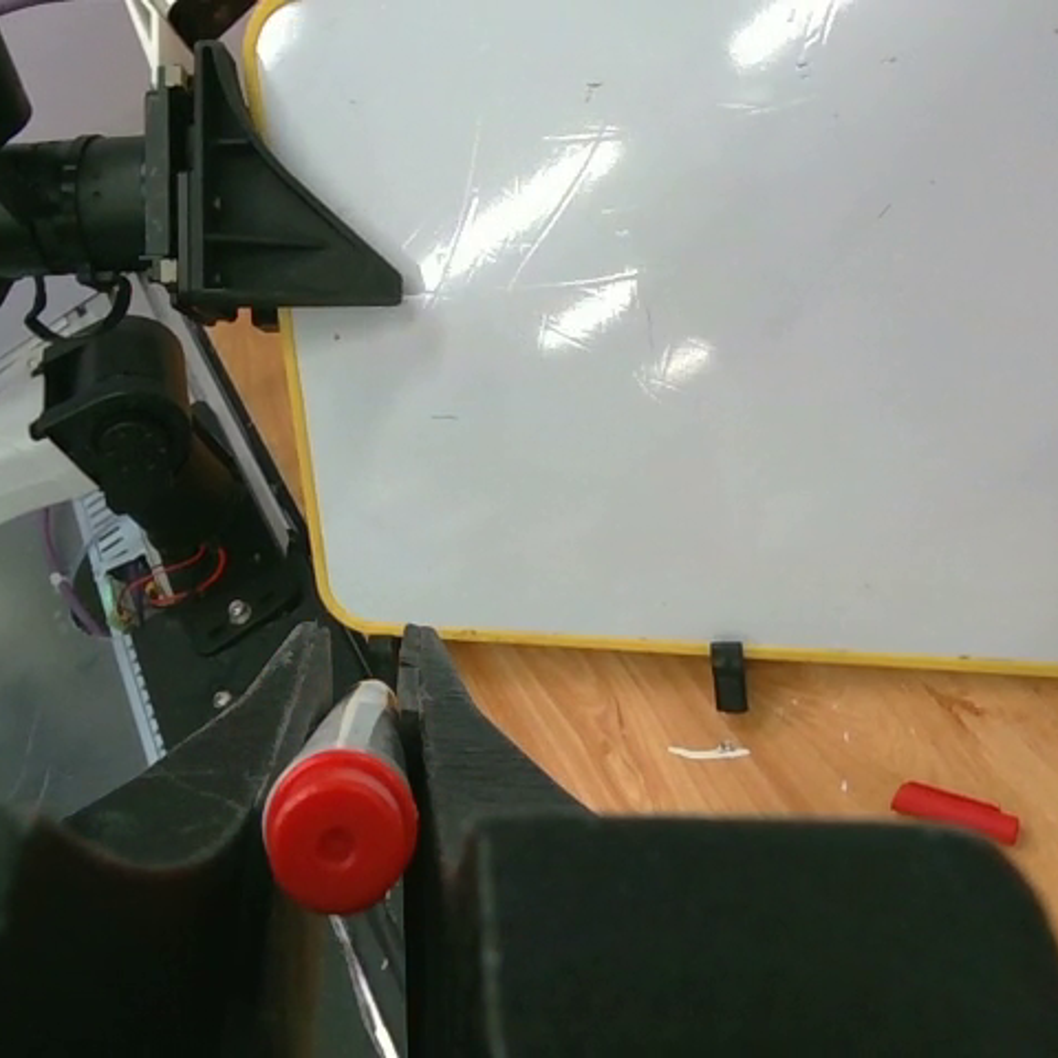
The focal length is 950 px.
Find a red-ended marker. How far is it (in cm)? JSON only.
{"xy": [342, 803], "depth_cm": 7.0}
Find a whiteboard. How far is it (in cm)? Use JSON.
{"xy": [790, 384], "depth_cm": 37.8}
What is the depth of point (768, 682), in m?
0.417
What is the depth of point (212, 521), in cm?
55.9
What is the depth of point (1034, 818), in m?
0.352
